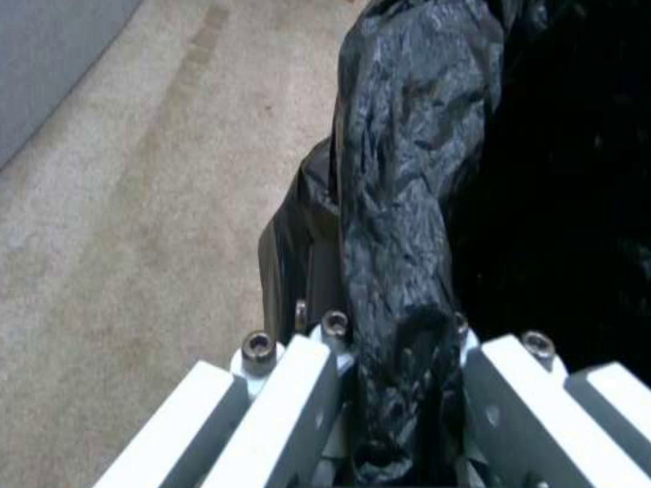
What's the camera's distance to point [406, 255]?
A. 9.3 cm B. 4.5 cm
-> A
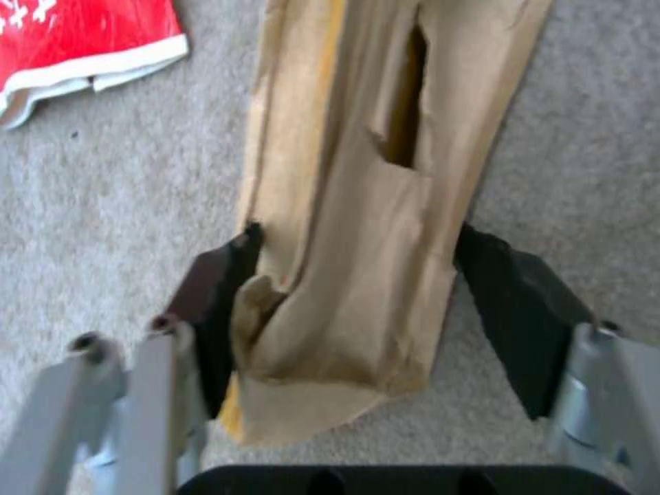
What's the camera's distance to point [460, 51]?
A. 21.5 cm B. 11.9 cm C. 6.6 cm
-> B
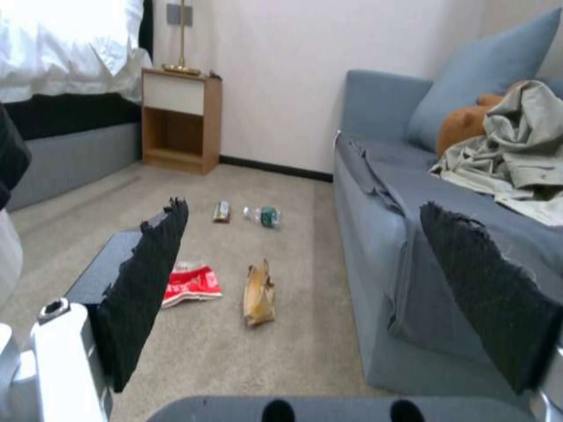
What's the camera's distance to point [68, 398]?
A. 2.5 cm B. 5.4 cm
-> B
